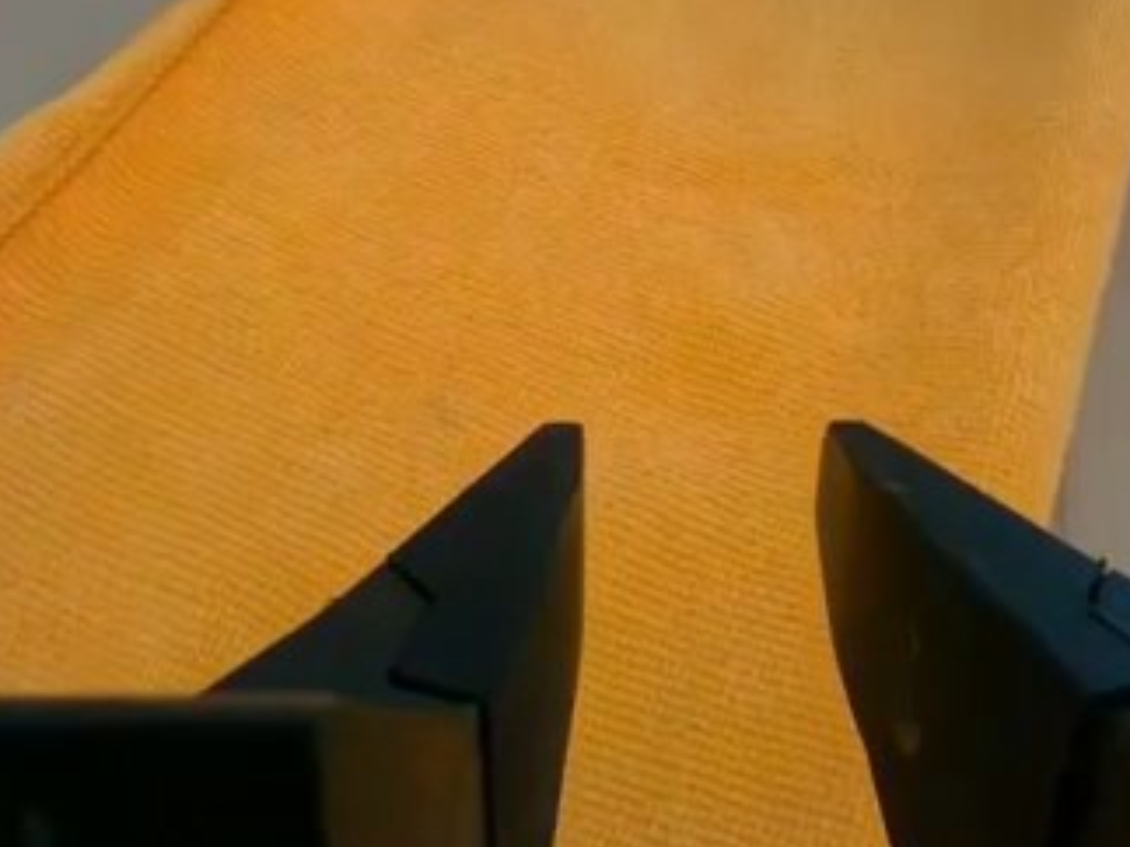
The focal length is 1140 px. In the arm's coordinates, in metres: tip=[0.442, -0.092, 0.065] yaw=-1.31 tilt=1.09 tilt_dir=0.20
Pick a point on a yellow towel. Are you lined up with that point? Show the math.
Yellow towel: pixel (627, 141)
Going straight down, the gripper lands at: (615, 735)
Error right in the image: about 0.003 m
Error up in the image: about 0.119 m
Image right, in the arm's axes = (cos(yaw), sin(yaw)) = (cos(-1.31), sin(-1.31)) = (0.258, -0.966)
Image up, in the arm's axes = (-sin(yaw), cos(yaw)) = (0.966, 0.258)
Move = error right * image right + error up * image up = 0.003 * (0.258, -0.966) + 0.119 * (0.966, 0.258) = (0.116, 0.028) m
Goal = tip + move = (0.442, -0.092) + (0.116, 0.028) = (0.558, -0.064) m
Length of the move = sqrt(0.116^2 + 0.028^2) = 0.119 m
Lined up (within 0.02 m)? 0.119 >= 0.02, so no
